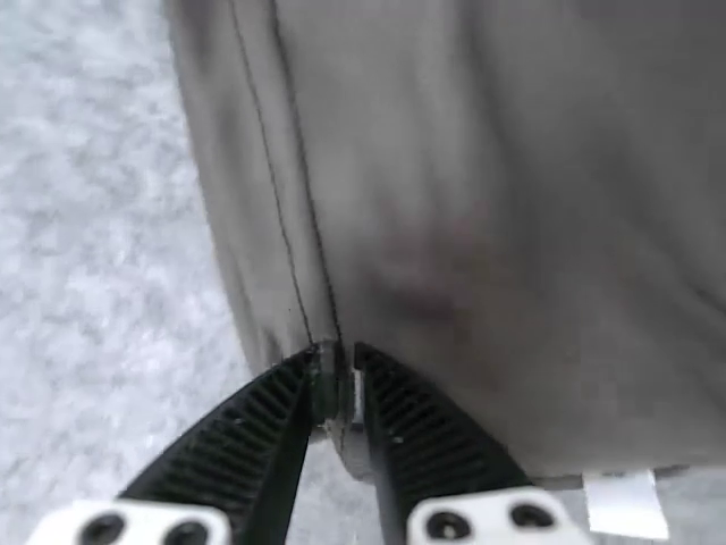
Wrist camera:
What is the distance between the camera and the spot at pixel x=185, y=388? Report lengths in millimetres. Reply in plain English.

About 135mm.

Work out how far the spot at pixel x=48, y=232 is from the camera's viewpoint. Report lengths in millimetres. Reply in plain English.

I'd estimate 115mm.

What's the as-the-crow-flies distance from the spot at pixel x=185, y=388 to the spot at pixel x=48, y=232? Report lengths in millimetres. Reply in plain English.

Approximately 50mm.

